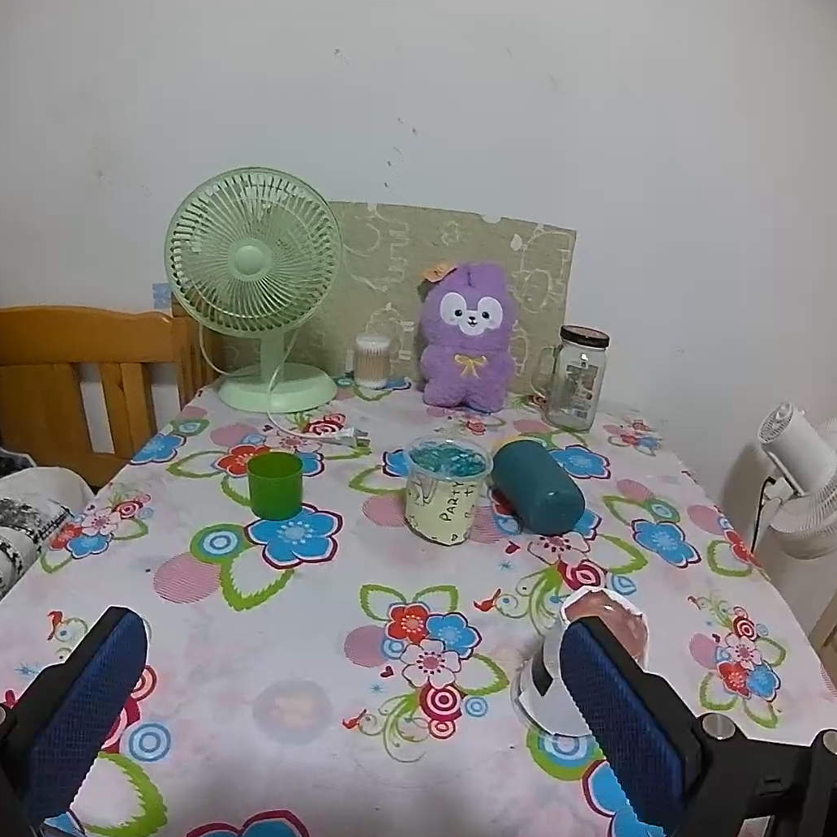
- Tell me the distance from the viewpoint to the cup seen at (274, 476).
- about 0.482 m
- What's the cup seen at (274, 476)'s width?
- about 0.049 m
